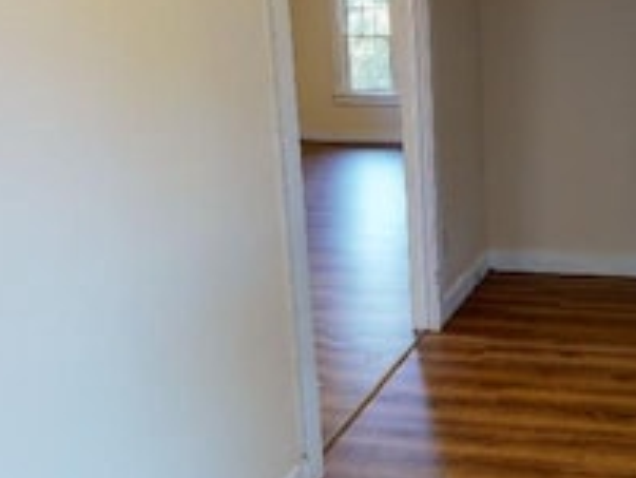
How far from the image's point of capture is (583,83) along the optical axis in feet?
13.2

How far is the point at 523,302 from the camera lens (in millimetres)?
3963

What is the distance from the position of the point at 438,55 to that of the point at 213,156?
1715mm

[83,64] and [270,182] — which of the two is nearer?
[83,64]

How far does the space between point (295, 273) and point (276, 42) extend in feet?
2.16

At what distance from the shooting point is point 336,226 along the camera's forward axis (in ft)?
19.1

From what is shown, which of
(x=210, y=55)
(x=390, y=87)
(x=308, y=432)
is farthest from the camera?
(x=390, y=87)

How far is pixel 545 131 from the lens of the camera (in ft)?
13.7

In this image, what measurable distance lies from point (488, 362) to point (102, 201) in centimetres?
200

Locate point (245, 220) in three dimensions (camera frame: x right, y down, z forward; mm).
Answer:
(-154, -53, 2234)

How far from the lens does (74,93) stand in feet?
5.50

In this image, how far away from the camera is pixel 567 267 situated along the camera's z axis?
4308mm

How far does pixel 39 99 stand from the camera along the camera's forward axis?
1.61 meters

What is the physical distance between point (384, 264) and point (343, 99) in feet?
15.4

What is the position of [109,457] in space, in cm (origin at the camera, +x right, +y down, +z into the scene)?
(-37, 43, 184)

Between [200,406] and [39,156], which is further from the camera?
[200,406]

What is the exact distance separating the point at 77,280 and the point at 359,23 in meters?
7.71

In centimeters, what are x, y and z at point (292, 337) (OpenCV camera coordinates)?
(-4, 28, 248)

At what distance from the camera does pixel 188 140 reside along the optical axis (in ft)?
6.55

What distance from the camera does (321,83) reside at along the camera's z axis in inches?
366

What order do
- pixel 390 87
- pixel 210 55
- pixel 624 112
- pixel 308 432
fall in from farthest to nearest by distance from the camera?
pixel 390 87
pixel 624 112
pixel 308 432
pixel 210 55

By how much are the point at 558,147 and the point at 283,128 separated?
227 cm
